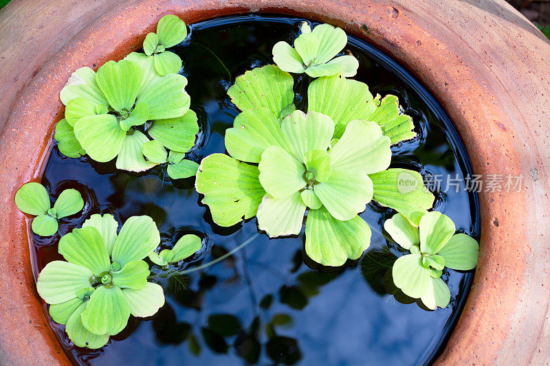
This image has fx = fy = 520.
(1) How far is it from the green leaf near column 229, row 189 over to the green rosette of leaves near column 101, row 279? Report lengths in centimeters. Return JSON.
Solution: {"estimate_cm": 12.9}
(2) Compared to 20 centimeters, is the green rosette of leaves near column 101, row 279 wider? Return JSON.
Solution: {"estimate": false}
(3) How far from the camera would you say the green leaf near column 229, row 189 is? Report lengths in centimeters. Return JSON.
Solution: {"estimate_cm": 44.7}
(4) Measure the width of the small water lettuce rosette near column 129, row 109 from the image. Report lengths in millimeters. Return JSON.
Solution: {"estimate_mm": 121}
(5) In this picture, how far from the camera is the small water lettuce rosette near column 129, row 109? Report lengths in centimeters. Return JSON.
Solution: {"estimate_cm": 47.6}
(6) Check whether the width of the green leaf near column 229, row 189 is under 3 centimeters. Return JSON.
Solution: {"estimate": false}
